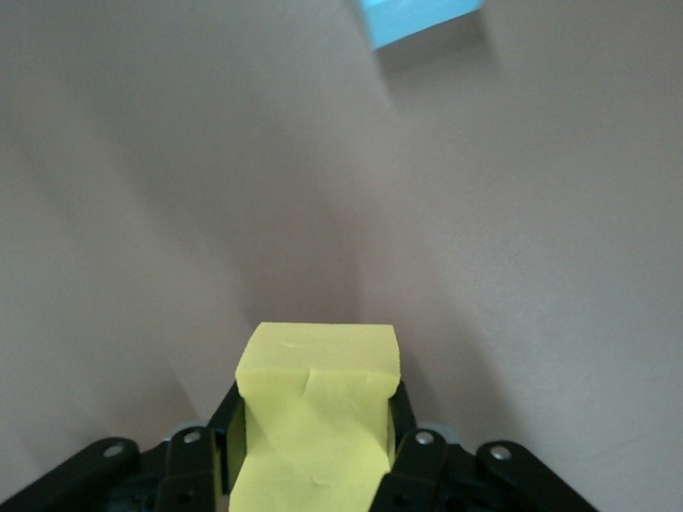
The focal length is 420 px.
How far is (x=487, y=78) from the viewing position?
22.9 cm

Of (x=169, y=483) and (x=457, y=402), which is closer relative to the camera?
(x=169, y=483)

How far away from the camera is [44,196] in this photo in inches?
11.02

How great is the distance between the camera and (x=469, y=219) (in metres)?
0.24

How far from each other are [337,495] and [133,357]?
0.20m

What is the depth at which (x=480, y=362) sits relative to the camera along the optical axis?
260 millimetres

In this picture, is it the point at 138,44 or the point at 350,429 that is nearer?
the point at 350,429

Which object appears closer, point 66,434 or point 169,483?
point 169,483

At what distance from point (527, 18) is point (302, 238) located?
0.579ft

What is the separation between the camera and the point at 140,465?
10.9 centimetres

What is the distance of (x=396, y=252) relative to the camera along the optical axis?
25.4 centimetres

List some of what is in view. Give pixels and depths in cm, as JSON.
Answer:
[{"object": "yellow cube", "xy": [317, 410], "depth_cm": 14.7}]

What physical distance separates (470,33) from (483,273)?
13.6cm

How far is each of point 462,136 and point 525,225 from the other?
64 millimetres

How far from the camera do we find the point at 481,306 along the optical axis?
25.4cm

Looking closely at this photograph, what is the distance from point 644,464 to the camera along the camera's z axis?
25.8 cm

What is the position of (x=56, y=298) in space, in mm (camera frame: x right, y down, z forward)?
(-206, 27, 292)

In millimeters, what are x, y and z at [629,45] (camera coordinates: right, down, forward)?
(152, -115, 220)
